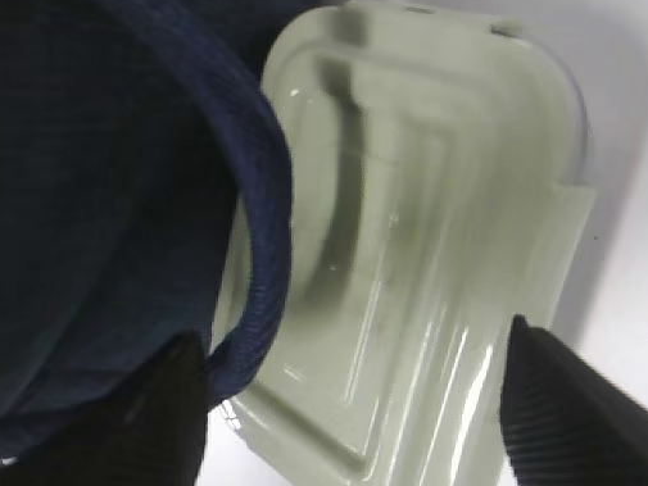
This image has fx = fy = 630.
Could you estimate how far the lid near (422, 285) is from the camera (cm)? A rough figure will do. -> 17
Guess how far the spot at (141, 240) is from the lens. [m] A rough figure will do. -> 0.21
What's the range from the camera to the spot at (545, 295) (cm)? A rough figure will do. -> 16
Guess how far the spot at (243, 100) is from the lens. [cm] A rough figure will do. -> 16
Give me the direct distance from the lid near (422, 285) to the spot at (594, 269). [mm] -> 66
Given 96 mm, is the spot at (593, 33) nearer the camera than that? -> no
